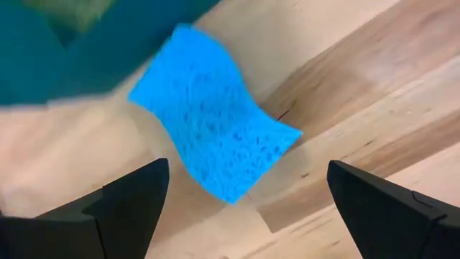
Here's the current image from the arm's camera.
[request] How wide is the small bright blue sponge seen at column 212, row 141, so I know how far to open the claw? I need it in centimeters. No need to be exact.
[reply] I'd estimate 6 cm.
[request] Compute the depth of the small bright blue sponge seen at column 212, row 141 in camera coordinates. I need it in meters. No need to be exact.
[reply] 0.15 m.
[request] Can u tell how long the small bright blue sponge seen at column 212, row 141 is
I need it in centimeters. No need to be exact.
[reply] around 11 cm
